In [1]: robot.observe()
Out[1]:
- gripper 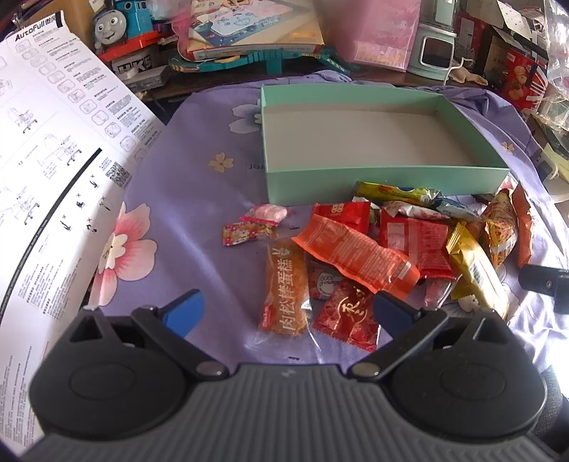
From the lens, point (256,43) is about 48.9 centimeters away.
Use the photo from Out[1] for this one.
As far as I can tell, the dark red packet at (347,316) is 22.3 centimeters from the camera.
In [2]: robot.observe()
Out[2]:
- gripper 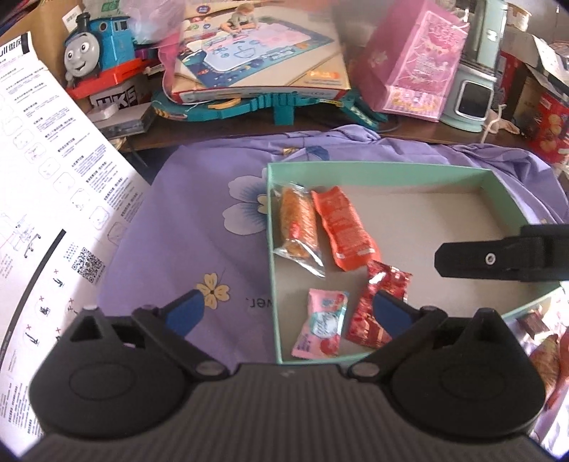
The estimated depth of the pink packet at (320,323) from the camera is 23.5 centimeters.
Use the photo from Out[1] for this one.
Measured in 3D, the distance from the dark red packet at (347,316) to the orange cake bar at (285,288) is 6.2 centimeters.
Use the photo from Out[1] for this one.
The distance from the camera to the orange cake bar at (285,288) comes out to 23.7 centimeters.
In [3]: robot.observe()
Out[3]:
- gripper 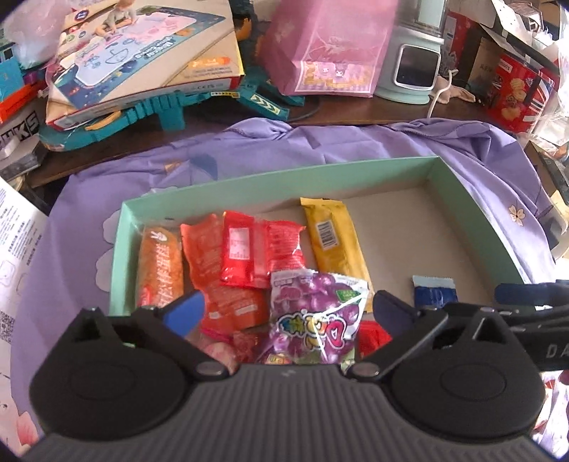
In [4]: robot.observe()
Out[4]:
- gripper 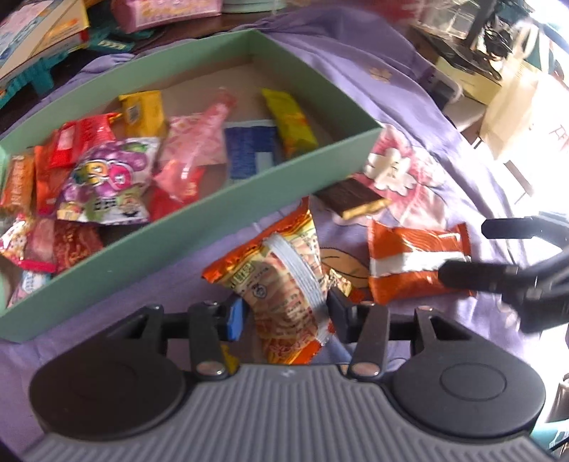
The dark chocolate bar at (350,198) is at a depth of 21.1 centimeters.
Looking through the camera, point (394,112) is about 31.3 centimeters away.
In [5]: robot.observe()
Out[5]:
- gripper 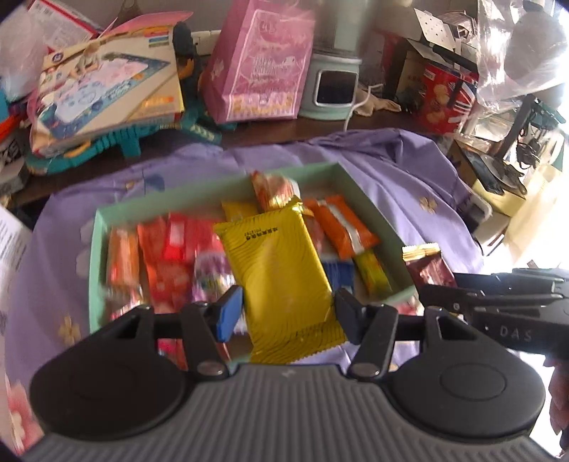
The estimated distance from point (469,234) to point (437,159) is 18.7 centimeters.
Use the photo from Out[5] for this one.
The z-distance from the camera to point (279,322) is 13.9 centimeters.
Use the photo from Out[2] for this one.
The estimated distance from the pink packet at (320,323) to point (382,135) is 40.1 centimeters.
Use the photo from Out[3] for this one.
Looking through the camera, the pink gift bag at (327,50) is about 34.7 centimeters away.
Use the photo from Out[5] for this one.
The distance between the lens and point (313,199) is 42.5 centimeters.
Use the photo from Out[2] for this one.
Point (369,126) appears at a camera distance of 47.1 centimeters.
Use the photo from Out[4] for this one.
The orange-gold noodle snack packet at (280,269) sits 12.6 centimeters from the camera.
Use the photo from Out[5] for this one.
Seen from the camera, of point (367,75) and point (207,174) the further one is point (367,75).
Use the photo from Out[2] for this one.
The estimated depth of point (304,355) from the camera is 22.2 centimeters.
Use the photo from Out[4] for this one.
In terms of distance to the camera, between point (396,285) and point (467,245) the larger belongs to point (467,245).
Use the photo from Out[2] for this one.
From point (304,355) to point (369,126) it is 42.7 centimeters.
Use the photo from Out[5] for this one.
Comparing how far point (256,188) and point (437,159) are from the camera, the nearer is point (256,188).
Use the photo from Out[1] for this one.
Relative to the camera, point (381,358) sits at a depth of 6.4 centimeters.
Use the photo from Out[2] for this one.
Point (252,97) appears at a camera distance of 44.5 centimeters.
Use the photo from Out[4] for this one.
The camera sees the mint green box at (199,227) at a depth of 16.8 centimeters.
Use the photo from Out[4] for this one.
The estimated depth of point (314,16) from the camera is 38.1 centimeters.
